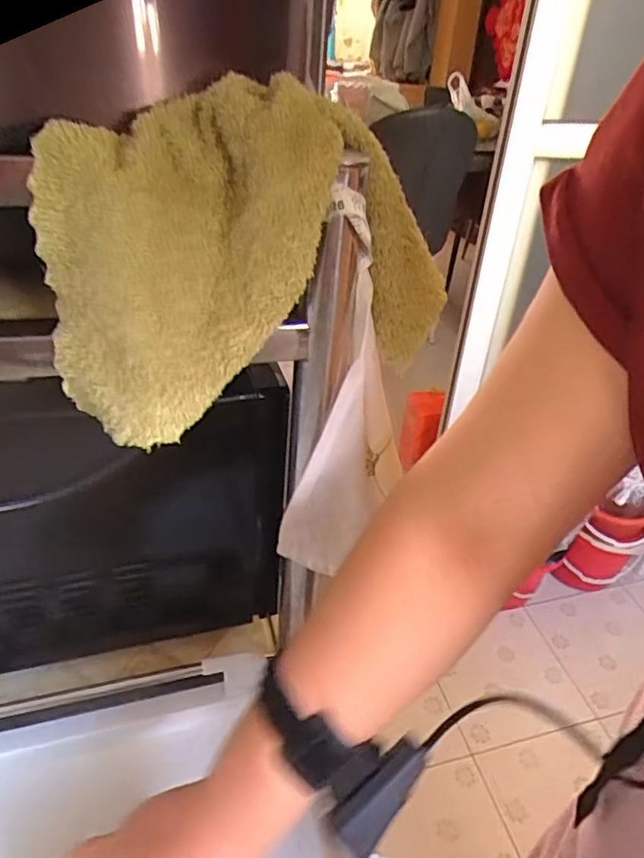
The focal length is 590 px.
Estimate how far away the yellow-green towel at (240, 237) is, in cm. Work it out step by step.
Endpoints: (57, 371), (441, 271)
Physical span: about 18.9 cm
Apparent span = sqrt((441 - 57)^2 + (371 - 271)^2) = 397 px
Distance from the camera = focal length * physical span / apparent span = 590 * 18.9 / 397 = 28.1 cm
